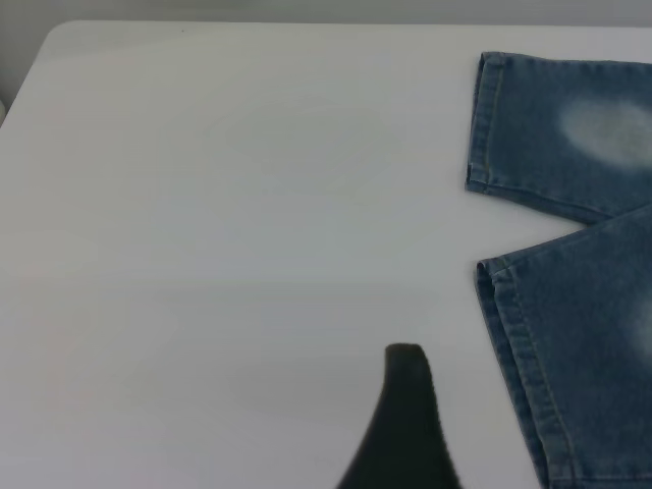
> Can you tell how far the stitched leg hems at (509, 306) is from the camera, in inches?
It's about 18.6 inches away.
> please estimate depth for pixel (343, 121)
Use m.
Roughly 0.611 meters from the viewpoint.
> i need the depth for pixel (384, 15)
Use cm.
Depth: 74.8 centimeters.
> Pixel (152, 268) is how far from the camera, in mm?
About 495 millimeters.
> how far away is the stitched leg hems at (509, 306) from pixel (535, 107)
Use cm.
Estimated: 24.2 centimeters.
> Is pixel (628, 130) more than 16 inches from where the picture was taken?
yes
